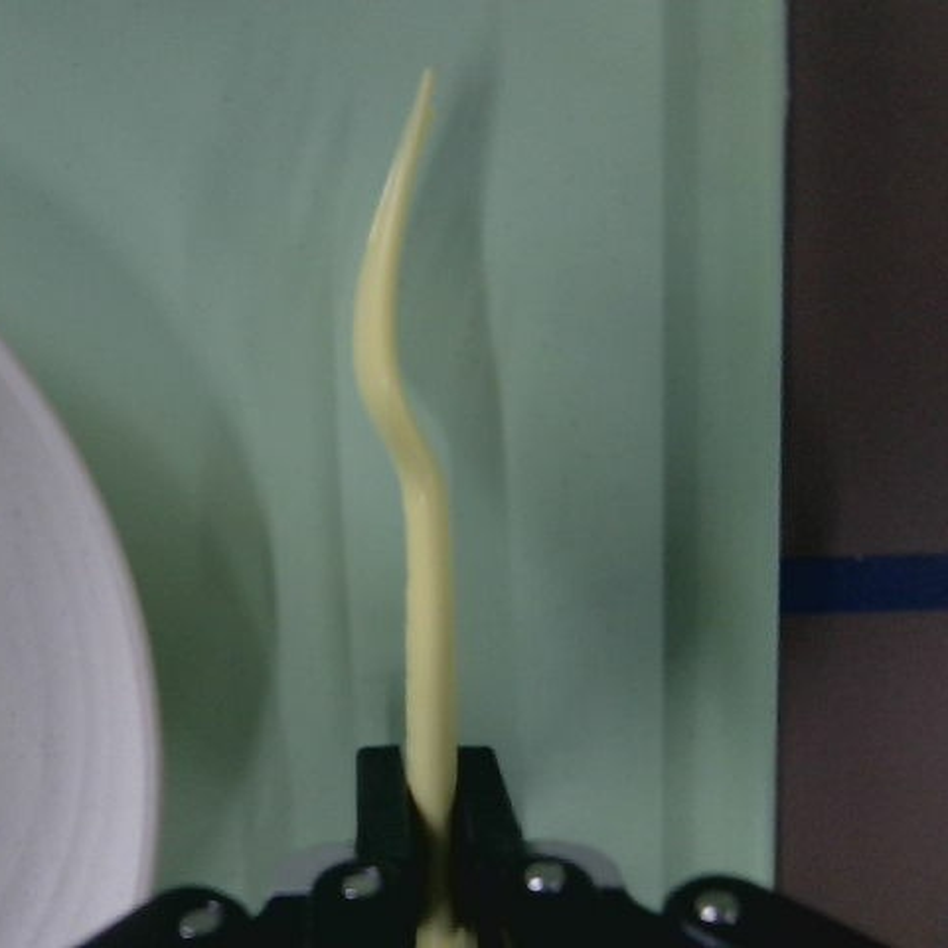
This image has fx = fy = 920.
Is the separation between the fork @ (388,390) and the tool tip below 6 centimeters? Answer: Nope.
